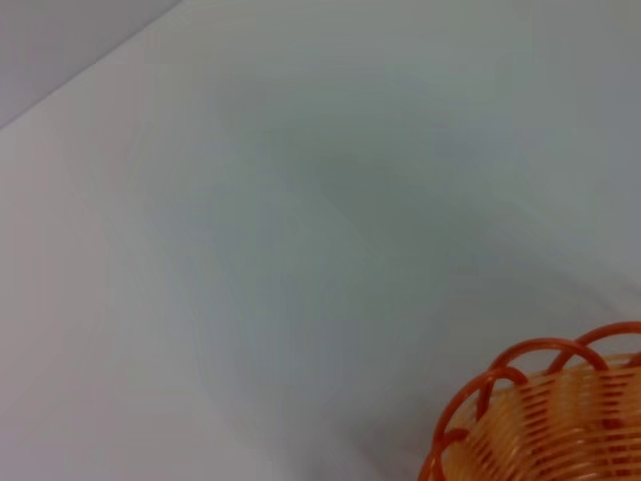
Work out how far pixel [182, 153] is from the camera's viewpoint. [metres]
about 0.289 m

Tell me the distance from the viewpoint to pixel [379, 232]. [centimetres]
about 26.7 cm

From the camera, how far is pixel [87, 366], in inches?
about 9.4 in

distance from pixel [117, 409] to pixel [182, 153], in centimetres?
about 12.0 cm

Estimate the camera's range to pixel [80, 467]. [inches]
about 8.7 in

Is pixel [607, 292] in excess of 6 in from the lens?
yes

